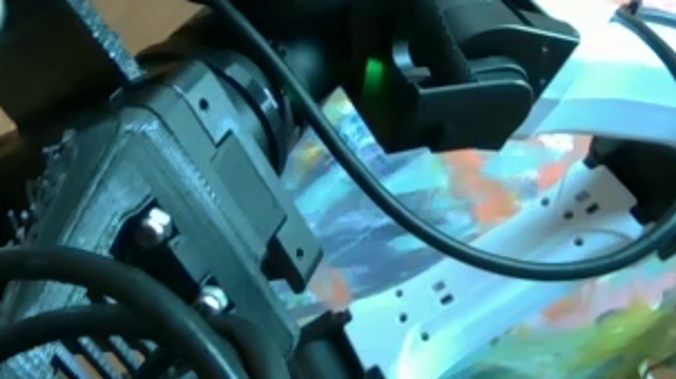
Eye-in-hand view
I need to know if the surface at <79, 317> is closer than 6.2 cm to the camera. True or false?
false
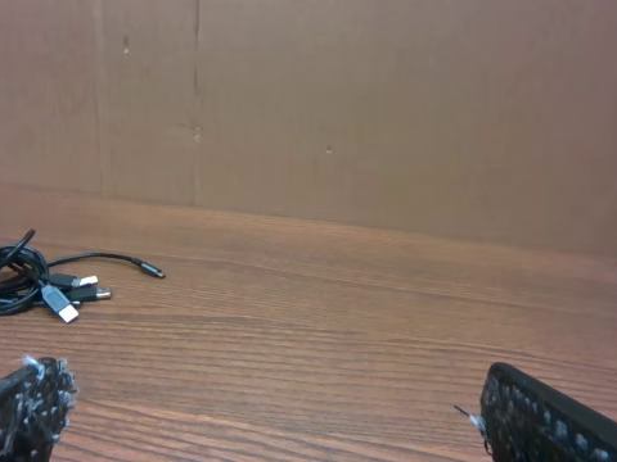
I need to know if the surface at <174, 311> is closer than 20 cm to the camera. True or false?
false
